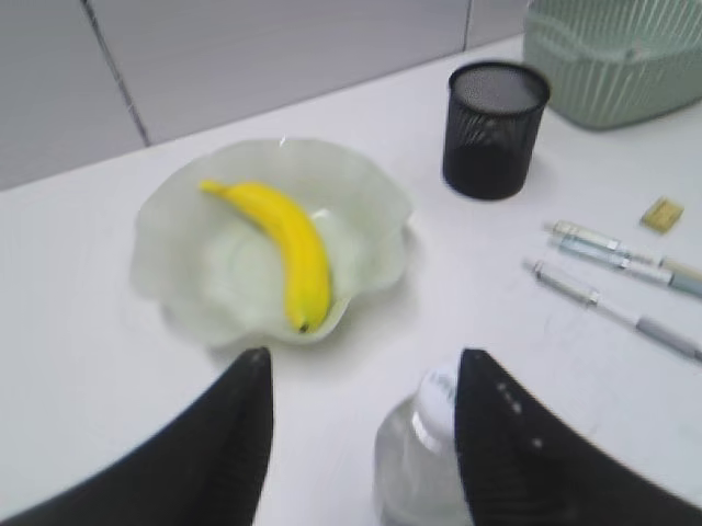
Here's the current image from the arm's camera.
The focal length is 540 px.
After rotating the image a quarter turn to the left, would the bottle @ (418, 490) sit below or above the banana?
Above
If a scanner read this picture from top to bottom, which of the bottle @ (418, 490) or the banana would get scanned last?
The bottle
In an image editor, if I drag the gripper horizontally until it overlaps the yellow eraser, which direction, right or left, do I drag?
Right
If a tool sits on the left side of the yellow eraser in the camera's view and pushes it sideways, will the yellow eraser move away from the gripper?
Yes
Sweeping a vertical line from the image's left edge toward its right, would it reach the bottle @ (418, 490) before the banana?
No
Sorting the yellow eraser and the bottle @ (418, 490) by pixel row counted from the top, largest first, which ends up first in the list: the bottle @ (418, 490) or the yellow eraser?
The bottle
